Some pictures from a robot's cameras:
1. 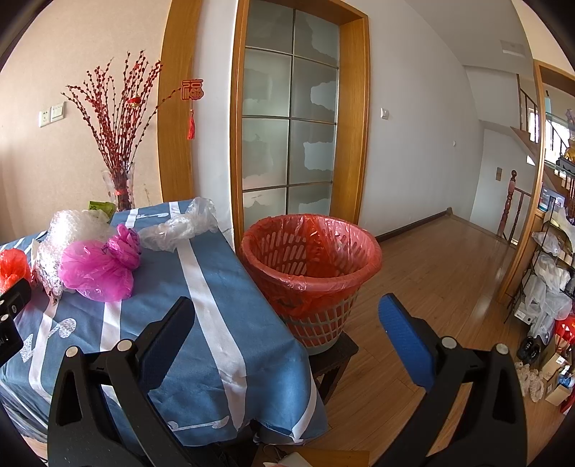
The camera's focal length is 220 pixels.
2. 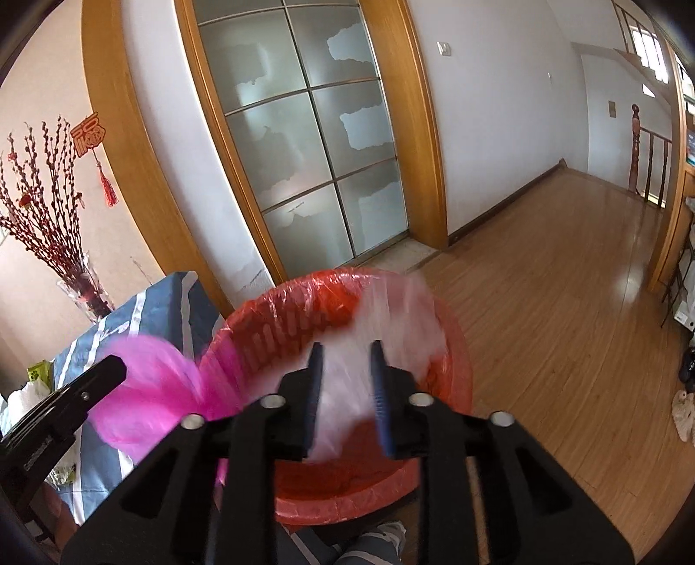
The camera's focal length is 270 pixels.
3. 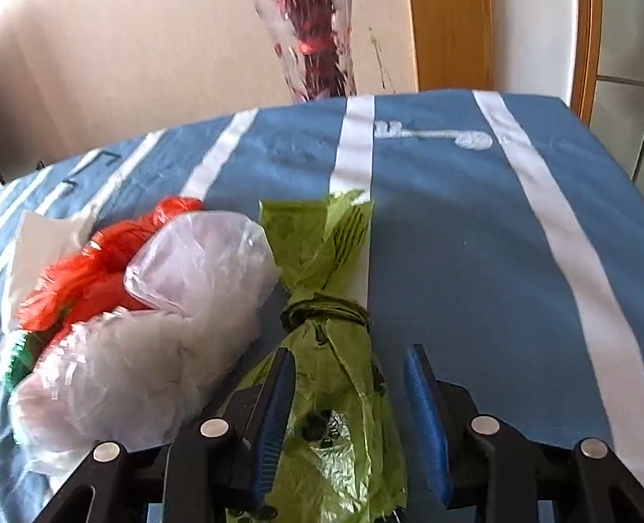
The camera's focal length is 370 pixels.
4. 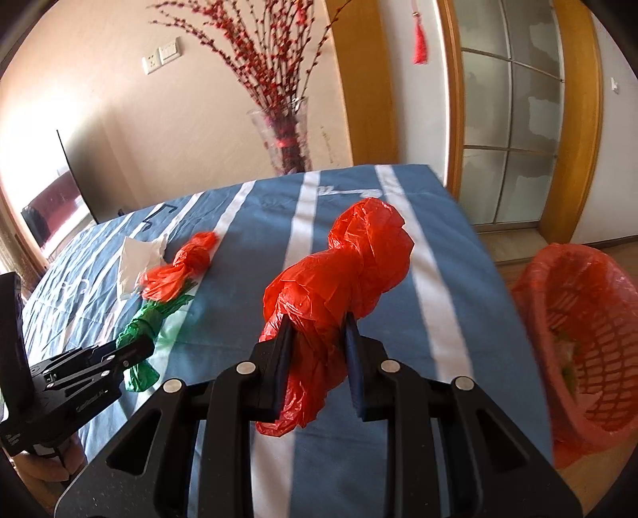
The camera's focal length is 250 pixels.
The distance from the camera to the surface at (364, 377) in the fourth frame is 74 millimetres.
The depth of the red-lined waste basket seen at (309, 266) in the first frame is 605 millimetres.
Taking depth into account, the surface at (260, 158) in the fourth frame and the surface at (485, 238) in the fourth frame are 1338 millimetres apart.
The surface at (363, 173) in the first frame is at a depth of 1591 millimetres.
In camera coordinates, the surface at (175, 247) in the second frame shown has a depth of 786 millimetres.
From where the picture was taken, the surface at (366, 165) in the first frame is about 1601 millimetres away.
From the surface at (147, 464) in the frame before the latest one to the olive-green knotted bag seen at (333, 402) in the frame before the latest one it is 74 millimetres.
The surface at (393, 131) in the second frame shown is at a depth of 1366 millimetres.
